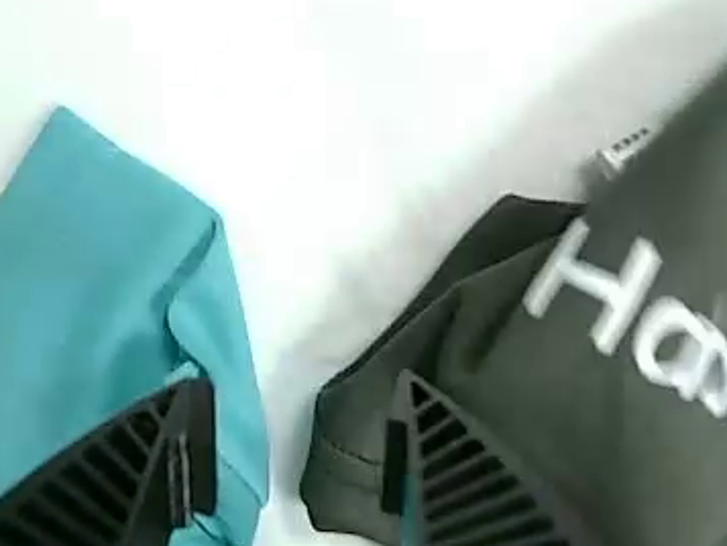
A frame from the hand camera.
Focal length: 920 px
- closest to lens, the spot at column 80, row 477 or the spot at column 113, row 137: the spot at column 80, row 477
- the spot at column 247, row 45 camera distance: 7.4in
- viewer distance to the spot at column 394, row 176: 7.6in
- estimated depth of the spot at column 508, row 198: 7.7in
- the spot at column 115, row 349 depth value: 7.7in
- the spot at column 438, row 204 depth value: 7.7in
